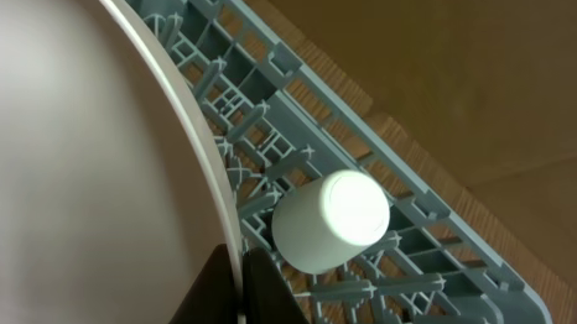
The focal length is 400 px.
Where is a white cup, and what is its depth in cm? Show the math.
Position in the image: (333, 224)
Opposite edges: (311, 182), (349, 258)
Span in the image = √((349 - 311)² + (258 - 182)²) = 85 px
True span ≈ 6.5 cm
Distance = focal length × true span / span in the image = 400 × 6.5 / 85 = 30.6 cm
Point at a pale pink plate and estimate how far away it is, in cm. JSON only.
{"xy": [9, 172], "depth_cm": 12.5}
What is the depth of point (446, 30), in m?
0.426
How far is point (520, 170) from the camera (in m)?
0.475
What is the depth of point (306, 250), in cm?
31.8
